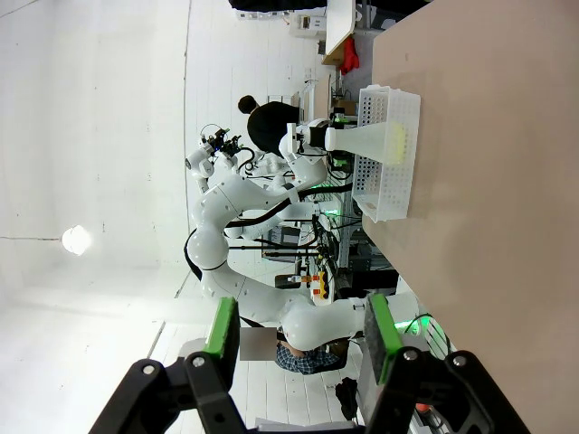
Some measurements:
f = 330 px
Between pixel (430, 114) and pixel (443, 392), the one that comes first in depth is pixel (443, 392).
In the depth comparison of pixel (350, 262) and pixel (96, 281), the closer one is pixel (350, 262).
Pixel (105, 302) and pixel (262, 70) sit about 380 cm from each other.
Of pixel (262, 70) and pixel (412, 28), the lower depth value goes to pixel (412, 28).
